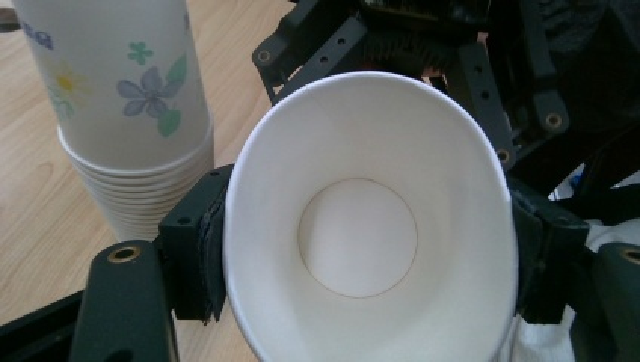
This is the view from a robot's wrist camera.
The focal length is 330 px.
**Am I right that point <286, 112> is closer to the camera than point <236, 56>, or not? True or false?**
true

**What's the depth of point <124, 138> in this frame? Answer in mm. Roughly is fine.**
137 millimetres

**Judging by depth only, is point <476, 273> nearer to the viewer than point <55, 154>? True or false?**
true

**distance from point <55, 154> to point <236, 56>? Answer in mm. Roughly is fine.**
209 millimetres

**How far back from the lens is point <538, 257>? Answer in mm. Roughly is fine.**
66 millimetres

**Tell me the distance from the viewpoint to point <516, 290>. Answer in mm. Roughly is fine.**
69 millimetres

